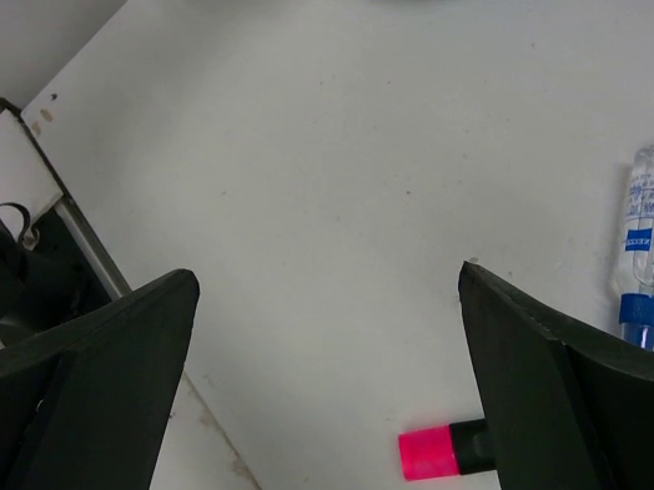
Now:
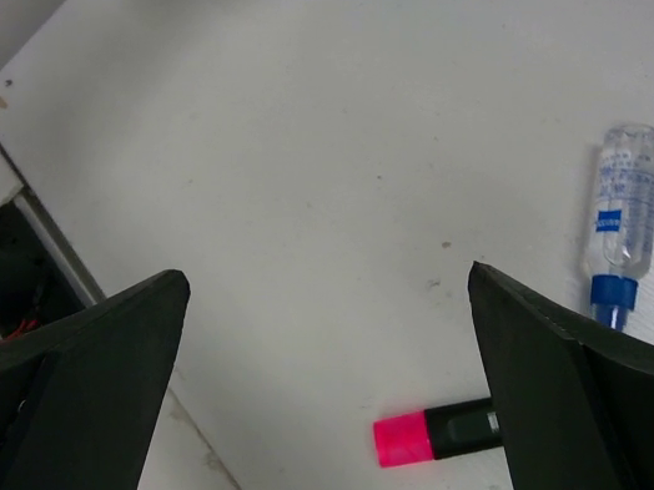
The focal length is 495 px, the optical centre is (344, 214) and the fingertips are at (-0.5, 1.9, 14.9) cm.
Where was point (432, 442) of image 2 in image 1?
[457, 457]
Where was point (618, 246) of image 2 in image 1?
[648, 265]
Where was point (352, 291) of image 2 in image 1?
[378, 303]
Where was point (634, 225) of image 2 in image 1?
out of view
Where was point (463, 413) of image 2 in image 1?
[489, 429]
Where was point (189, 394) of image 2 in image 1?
[216, 400]
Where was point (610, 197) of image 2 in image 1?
[641, 216]
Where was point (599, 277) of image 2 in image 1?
[629, 296]
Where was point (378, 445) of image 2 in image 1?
[403, 458]
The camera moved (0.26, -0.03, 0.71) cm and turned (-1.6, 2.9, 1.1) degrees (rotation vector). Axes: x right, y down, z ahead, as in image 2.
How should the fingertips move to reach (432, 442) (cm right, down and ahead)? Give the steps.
Match in image 1: (457, 457)
Lens distortion: small
Corrected for the turn = (457, 457) rotated by (1.6, -2.9, -1.1) degrees = (434, 436)
Parallax in y = 436 − 442 = -6 px, too small to triangulate
Depth ≈ 27.2 cm
Right of the camera = (x − centre x) × depth ÷ focal length = (432 − 344) × 27.2 ÷ 495 = 4.8 cm
Down from the camera = (y − centre y) × depth ÷ focal length = (442 − 214) × 27.2 ÷ 495 = 12.5 cm
From the fingertips = (right, down, depth) − fingertips = (4.8, 12.5, 27.2) − (-0.5, 1.9, 14.9) = (5.3, 10.6, 12.3) cm
Would the fingertips close on that exact spot? no
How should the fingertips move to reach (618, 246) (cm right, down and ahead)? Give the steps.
Match in image 1: (648, 265)
Lens distortion: small
Corrected for the turn = (648, 265) rotated by (1.6, -2.9, -1.1) degrees = (615, 244)
Parallax in x = 615 − 618 = -3 px, too small to triangulate
Depth ≈ 26.4 cm
Right of the camera ≈ 14.8 cm
Down from the camera ≈ 1.7 cm
From the fingertips = (right, down, depth) − fingertips = (14.8, 1.7, 26.4) − (-0.5, 1.9, 14.9) = (15.3, -0.2, 11.5) cm
Would the fingertips close on that exact spot? no
